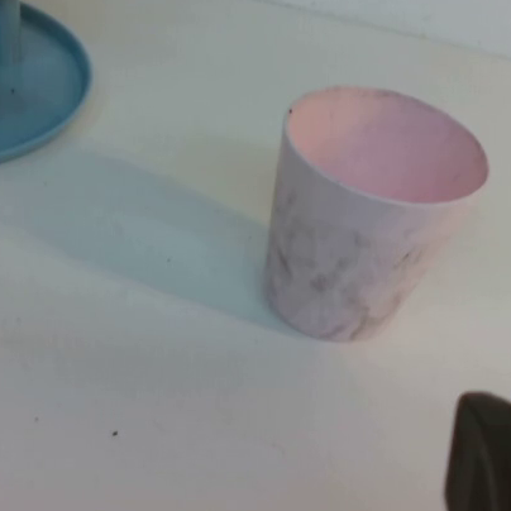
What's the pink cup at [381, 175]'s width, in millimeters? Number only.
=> 69
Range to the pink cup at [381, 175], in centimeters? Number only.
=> 35.2
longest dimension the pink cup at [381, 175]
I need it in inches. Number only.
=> 4.3
